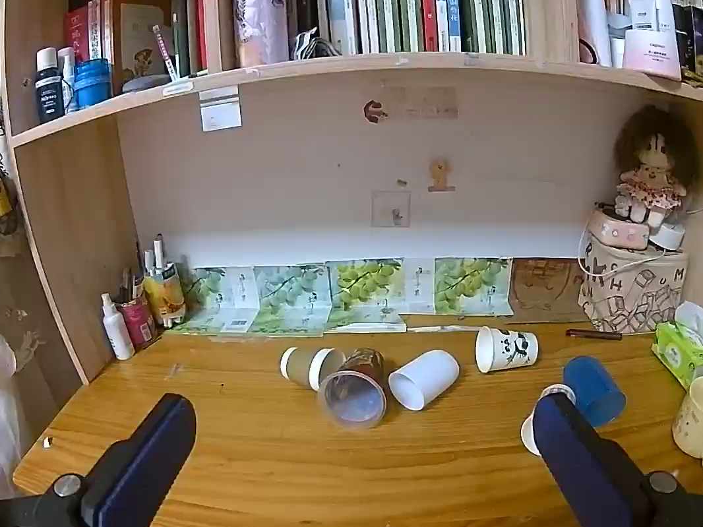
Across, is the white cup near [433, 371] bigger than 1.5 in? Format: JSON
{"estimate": true}

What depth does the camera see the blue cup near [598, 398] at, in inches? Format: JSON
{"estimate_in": 17.8}

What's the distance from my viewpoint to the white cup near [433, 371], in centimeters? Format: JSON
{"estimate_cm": 54.9}

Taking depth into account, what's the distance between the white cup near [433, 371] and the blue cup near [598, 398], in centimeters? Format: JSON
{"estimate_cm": 23.4}

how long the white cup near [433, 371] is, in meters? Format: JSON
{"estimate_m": 0.103}

